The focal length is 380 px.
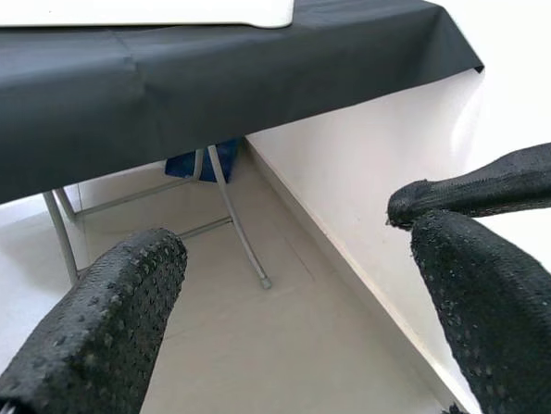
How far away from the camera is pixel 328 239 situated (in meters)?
1.16

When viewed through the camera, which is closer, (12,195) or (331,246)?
(12,195)

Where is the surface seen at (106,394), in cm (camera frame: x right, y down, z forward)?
(-2.8, 3.1, 6.3)

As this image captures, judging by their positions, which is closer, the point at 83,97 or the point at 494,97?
the point at 83,97

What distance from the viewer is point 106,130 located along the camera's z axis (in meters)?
0.37

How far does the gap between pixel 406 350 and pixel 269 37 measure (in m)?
0.81

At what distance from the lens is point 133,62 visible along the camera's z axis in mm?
374

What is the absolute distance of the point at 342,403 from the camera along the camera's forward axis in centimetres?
84.5

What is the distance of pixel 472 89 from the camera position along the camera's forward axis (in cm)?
57.9

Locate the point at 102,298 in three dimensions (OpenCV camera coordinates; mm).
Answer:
(-30, 16, 65)

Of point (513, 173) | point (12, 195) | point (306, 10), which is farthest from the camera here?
point (306, 10)

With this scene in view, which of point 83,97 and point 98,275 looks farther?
point 83,97

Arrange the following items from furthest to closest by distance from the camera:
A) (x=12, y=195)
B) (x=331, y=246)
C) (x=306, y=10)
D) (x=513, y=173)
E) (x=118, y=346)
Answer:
1. (x=331, y=246)
2. (x=306, y=10)
3. (x=12, y=195)
4. (x=513, y=173)
5. (x=118, y=346)

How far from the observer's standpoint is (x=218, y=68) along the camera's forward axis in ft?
1.33

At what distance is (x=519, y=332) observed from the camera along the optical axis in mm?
63

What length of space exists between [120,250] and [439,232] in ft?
0.24

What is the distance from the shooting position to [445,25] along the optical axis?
1.813 feet

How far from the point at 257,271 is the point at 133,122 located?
31.54 inches

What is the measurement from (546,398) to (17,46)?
0.51 meters

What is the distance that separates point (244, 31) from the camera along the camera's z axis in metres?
0.43

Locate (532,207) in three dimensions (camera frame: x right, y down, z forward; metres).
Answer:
(0.083, 0.000, 0.120)

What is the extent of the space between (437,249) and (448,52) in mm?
568

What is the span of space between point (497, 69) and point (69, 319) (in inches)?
24.67
